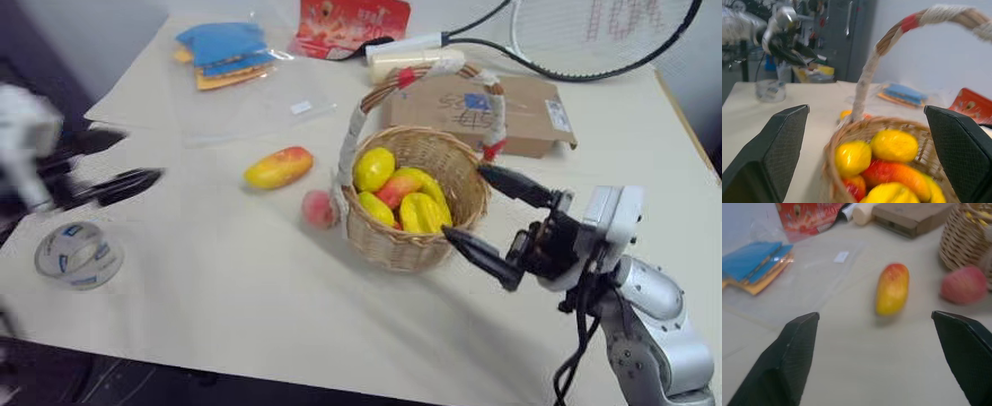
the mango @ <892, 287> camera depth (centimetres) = 26.4
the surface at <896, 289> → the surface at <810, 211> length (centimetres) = 52.9
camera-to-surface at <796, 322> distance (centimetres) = 7.5
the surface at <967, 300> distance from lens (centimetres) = 24.7
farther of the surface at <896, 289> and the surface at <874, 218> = surface at <874, 218>
